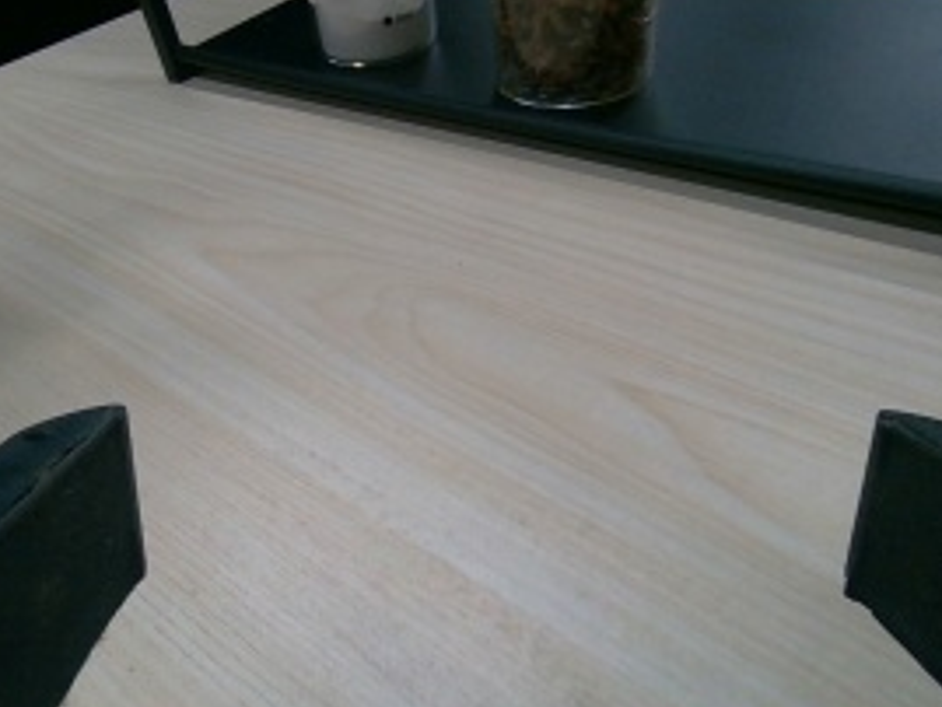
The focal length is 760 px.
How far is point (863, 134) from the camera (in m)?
0.260
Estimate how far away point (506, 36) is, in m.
0.300
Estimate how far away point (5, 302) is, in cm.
26.6
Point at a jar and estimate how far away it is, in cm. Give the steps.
Pixel: (572, 5)
Edges: (495, 35), (653, 35)
Apparent size = 653 − 495 = 158 px
Physical size ≈ 6.1 cm
Depth = focal length × physical size ÷ apparent size = 760 × 6.1 ÷ 158 = 29.3 cm
